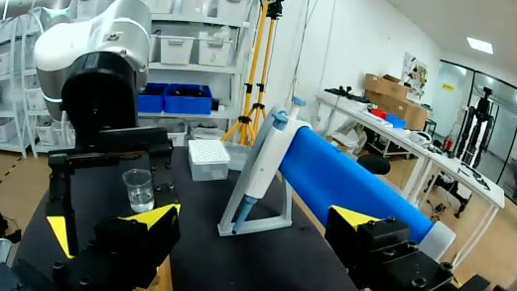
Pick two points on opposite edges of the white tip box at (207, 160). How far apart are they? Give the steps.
Real size ≈ 11.0 cm
Endpoints: (189, 160), (229, 160)
Apparent size = 229 - 189 = 40 px
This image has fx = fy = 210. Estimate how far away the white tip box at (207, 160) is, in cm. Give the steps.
Depth = focal length × real size / apparent size = 210 × 11.0 / 40 = 57.8 cm
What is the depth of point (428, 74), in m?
3.47
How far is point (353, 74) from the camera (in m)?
2.86
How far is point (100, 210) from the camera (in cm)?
36.5
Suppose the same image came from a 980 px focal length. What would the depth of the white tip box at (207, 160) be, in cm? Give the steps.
Depth = focal length × real size / apparent size = 980 × 11.0 / 40 = 269.5 cm
